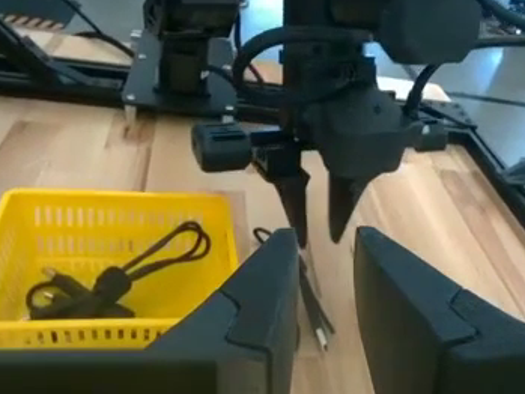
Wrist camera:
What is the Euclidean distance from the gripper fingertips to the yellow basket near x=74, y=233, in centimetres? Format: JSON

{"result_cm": 29.5}

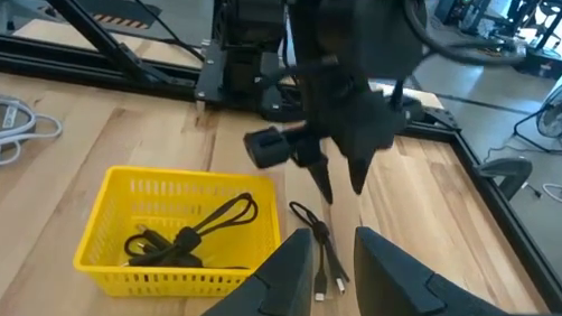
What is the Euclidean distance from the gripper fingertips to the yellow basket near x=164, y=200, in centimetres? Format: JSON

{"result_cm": 28.9}

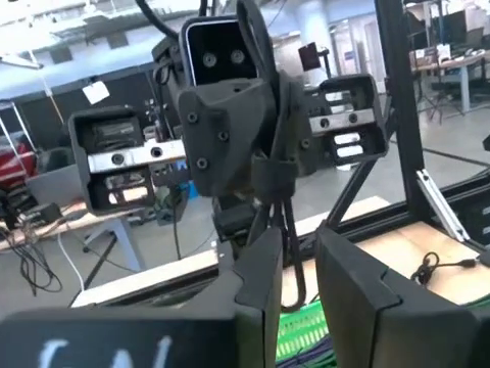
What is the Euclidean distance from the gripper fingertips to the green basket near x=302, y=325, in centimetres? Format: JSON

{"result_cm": 36.8}

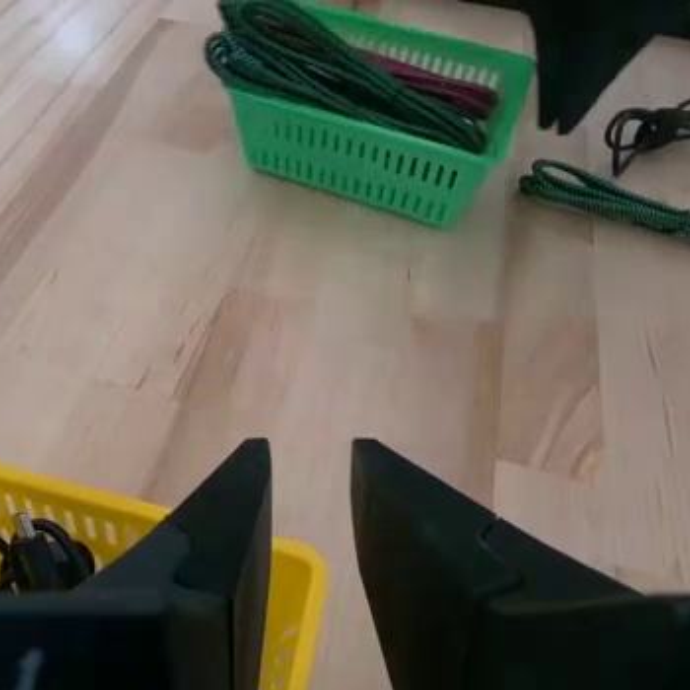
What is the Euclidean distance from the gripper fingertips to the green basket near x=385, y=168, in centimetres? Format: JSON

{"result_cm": 26.9}

